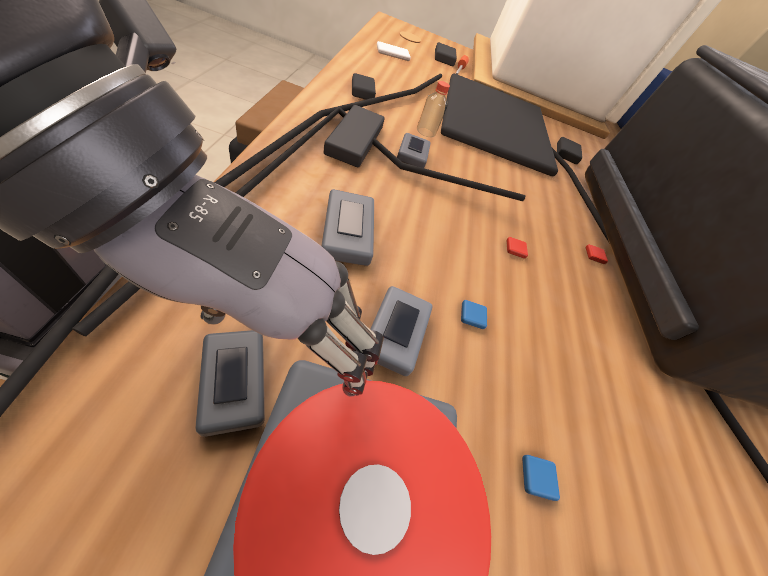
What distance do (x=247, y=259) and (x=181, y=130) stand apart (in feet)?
0.146

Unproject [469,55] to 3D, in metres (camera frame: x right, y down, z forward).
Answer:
(0.405, -1.101, 1.471)

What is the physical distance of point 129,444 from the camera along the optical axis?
1.082 ft

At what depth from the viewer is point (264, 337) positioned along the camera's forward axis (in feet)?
1.424

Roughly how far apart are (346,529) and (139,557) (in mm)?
256

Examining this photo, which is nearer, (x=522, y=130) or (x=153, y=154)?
(x=153, y=154)

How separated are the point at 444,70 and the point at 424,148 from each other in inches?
28.08

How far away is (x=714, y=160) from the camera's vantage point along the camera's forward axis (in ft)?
1.945

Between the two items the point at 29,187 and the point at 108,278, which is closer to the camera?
the point at 29,187

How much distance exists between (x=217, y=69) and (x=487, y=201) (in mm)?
2460

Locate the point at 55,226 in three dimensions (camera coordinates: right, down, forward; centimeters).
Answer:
(-9.0, -1.7, 8.5)

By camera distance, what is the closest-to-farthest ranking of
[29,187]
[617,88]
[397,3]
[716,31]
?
[29,187]
[617,88]
[716,31]
[397,3]

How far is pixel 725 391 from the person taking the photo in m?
0.562

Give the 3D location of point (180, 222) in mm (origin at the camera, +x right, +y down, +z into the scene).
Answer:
(-69, -22, 106)

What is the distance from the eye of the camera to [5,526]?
0.275 m

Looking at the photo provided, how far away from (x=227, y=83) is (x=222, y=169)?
3.148 feet

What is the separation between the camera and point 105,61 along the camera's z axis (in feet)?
0.279

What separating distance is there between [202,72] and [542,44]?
2.191 metres

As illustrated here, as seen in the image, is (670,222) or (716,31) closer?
(670,222)

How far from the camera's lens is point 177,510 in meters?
0.310

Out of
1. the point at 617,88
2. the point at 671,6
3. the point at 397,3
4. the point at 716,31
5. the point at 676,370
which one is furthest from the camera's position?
the point at 397,3

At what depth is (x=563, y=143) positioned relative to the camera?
1.060 meters

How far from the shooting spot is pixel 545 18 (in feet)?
3.552
